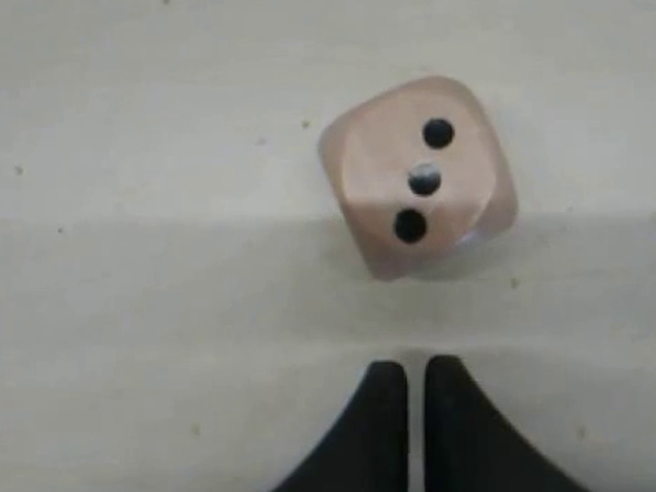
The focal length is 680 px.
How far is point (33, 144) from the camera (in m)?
0.14
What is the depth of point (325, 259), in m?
0.14
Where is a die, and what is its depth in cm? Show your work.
Position in the image: (414, 161)
Edges: (385, 94), (452, 251)
Size in the image = sqrt((452 - 385)^2 + (251 - 94)^2) = 171 px
Actual size ≈ 2.8 cm
Distance = focal length * actual size / size in the image = 680 * 2.8 / 171 = 11.1 cm
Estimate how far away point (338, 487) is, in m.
0.07
